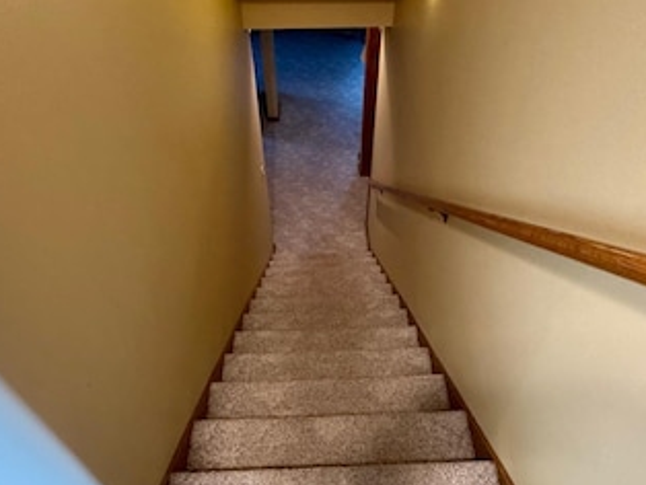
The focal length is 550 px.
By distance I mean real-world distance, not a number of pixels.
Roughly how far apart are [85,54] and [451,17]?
4.83 feet

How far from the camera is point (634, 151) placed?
0.91 metres

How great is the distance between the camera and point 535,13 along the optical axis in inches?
52.1

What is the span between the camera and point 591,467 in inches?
42.1

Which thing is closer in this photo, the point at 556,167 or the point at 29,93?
the point at 29,93

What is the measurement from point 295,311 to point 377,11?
222 cm

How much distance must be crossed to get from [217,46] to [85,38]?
186 centimetres

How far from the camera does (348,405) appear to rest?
2.15m

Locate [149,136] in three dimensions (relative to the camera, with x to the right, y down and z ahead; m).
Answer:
(-0.52, -0.31, 1.68)

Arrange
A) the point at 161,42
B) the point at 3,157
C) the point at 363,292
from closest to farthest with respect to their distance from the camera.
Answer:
1. the point at 3,157
2. the point at 161,42
3. the point at 363,292

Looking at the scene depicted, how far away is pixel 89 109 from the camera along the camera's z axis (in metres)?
1.25

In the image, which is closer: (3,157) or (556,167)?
(3,157)

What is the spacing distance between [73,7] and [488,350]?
1427 millimetres

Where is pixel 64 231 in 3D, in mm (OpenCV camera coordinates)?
(-504, -20, 1096)

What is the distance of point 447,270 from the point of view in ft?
7.52

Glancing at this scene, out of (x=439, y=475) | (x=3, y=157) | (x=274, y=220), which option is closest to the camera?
(x=3, y=157)

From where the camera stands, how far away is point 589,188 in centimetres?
107

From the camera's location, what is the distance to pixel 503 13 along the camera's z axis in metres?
1.57

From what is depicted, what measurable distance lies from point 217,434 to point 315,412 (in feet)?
1.39

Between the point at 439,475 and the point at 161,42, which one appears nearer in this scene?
the point at 439,475

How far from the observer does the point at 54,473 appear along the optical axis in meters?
1.00

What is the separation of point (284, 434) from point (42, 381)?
1066 mm

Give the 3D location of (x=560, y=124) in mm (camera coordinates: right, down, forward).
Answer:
(515, -253, 1192)
